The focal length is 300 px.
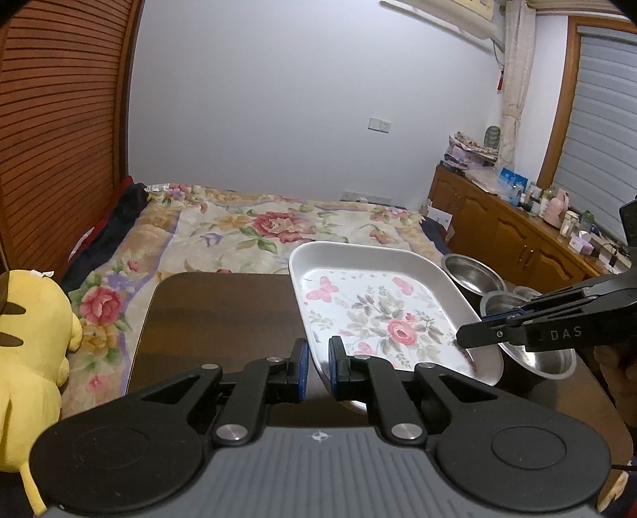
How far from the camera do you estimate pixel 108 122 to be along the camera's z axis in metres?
0.783

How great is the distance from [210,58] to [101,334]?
1.931 metres

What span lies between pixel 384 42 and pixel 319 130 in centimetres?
89.7

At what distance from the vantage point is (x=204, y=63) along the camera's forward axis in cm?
153.2

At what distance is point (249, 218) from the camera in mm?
1215

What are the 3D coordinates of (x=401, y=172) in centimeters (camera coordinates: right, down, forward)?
(66.2, -84.8, 228.2)

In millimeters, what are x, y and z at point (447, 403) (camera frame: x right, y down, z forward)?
(34, 35, 69)

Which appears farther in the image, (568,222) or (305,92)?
(305,92)

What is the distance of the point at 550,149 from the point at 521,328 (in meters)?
2.220

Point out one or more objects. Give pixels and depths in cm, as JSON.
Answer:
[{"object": "dark table", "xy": [223, 311], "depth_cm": 35.2}, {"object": "white floral tray", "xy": [374, 315], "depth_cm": 21.0}]

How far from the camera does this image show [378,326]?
0.201 metres

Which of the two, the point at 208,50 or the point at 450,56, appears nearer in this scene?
the point at 208,50

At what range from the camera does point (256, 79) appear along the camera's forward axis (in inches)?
66.40

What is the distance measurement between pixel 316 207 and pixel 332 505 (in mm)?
1457

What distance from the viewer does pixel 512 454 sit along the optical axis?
4.3cm

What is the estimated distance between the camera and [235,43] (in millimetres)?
1500

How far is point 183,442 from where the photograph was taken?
0.169 feet
